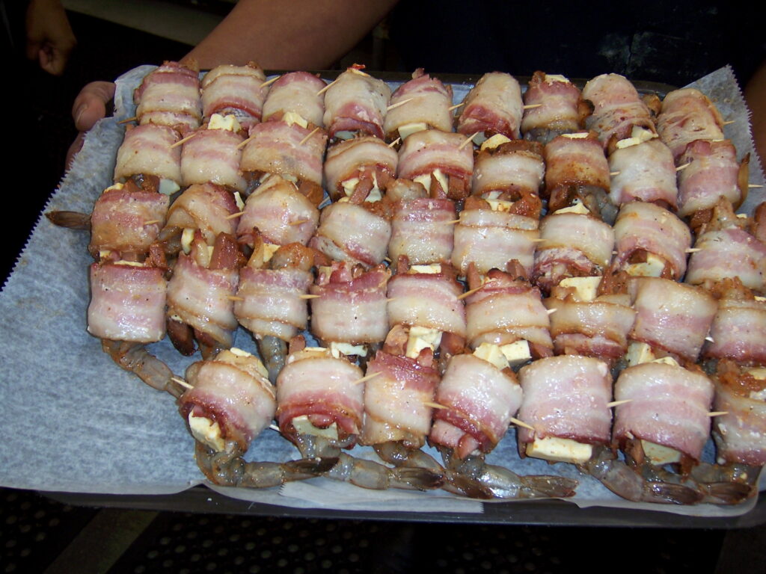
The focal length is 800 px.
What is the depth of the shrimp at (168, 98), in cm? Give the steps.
Opposite edges: (177, 62), (177, 132)
Real size ~ 4.9 cm
Apparent size = 132 - 62 = 70 px
Depth = focal length * real size / apparent size = 800 * 4.9 / 70 = 56.0 cm
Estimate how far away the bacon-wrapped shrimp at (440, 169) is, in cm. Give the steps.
Opposite edges: (397, 165), (474, 165)
Real size ~ 5.4 cm
Apparent size = 474 - 397 = 77 px
Depth = focal length * real size / apparent size = 800 * 5.4 / 77 = 56.1 cm
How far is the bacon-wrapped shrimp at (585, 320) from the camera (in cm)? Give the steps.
Opposite edges: (549, 318), (635, 318)
Real size ~ 5.2 cm
Apparent size = 635 - 549 = 86 px
Depth = focal length * real size / apparent size = 800 * 5.2 / 86 = 48.4 cm
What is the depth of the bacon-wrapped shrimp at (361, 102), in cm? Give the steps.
Opposite edges: (356, 66), (356, 134)
Real size ~ 4.9 cm
Apparent size = 134 - 66 = 68 px
Depth = focal length * real size / apparent size = 800 * 4.9 / 68 = 57.6 cm
